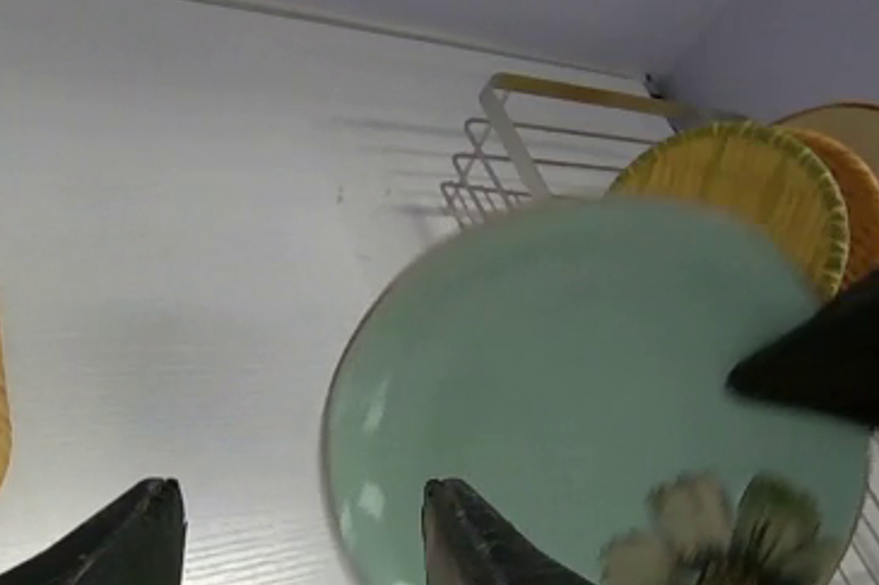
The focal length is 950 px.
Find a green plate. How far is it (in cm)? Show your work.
Position in the image: (571, 403)
Edges: (323, 422), (865, 431)
Apparent span = √((865 - 323)² + (431 - 422)²) = 542 px
Real span ≈ 19.0 cm
Depth = focal length × real span / apparent span = 950 × 19.0 / 542 = 33.3 cm
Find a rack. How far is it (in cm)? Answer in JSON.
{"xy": [487, 176], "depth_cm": 74.3}
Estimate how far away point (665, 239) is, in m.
0.330
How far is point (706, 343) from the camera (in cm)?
33.7
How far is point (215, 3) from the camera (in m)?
0.746
